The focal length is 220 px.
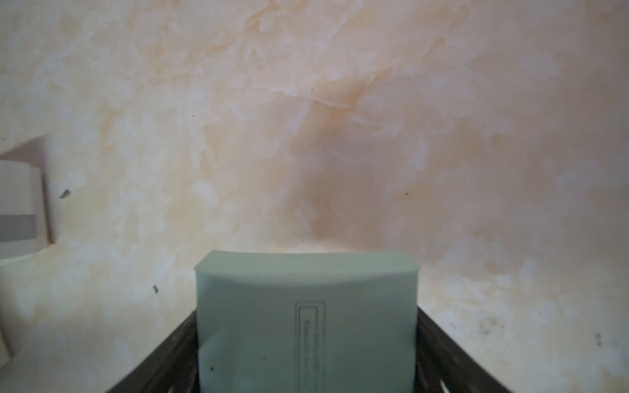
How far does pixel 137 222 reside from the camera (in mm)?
180

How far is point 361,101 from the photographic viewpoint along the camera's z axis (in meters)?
0.15

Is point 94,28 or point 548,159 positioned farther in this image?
point 94,28

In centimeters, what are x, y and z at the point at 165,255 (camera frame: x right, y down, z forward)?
(-11.1, 4.9, 17.3)

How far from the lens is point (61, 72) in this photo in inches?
8.19

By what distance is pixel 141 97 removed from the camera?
0.614 ft

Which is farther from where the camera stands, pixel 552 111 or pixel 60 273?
pixel 60 273

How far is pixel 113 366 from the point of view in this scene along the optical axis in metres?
0.18

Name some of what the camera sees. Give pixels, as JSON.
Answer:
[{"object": "pale grey-green lid", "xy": [306, 306]}]

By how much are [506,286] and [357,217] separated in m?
0.09

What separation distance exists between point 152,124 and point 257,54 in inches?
4.04

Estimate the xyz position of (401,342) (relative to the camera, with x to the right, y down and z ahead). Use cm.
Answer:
(3.1, 4.7, 7.2)

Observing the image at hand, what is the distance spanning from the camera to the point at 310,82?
15.8 centimetres

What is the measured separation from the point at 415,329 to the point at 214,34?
0.719 ft

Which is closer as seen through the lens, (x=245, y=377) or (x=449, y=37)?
(x=245, y=377)

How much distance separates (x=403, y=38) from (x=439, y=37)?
0.02 m

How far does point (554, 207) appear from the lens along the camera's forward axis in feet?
0.41

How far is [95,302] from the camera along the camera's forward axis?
0.603ft
